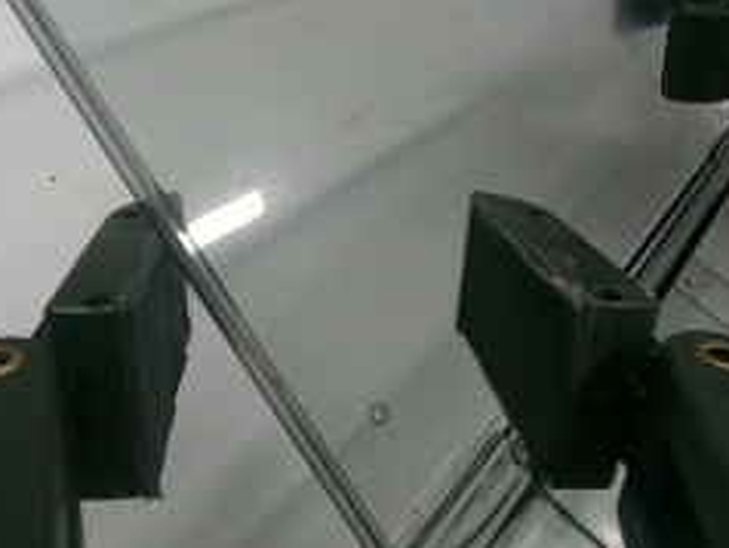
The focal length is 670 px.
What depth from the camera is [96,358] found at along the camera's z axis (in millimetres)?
66

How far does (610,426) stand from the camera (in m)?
0.073

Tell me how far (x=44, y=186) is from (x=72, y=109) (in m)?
0.032

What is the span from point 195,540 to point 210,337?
47mm

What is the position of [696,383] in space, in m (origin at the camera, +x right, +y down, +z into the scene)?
(0.031, 0.011, 0.067)

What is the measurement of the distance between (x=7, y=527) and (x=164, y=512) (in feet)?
0.281

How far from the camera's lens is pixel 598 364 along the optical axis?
0.233 feet

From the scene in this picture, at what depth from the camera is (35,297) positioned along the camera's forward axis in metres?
0.142

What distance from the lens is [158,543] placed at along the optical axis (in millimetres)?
119

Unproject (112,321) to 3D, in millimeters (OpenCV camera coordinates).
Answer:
(-26, 5, 66)

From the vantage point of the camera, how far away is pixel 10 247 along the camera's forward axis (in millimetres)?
147

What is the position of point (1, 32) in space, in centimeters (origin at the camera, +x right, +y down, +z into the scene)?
(-11.0, -7.4, 19.3)

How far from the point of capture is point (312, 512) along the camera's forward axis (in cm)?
13.6

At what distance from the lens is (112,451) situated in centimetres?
6.8

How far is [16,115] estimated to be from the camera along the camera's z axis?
174 mm
